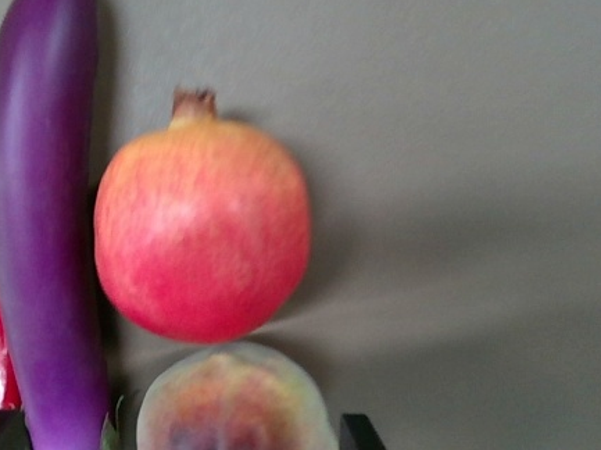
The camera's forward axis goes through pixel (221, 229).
(1) Relative to the camera, what is the 3D location of the eggplant? Give three values in cm along the axes x right, y up, z backward.
Solution: (-6.4, 5.9, -19.2)
(2) To reach the pomegranate, what x, y, z offset in cm should be added to the fingertip position? Axes are the camera's: x right, y up, z backward.
Solution: (0.6, 6.6, 0.4)
(3) Roughly where is the peach relative to the camera, in cm? Use x right, y up, z backward for the axes and give x, y, z.
Solution: (0.5, -6.9, -17.2)
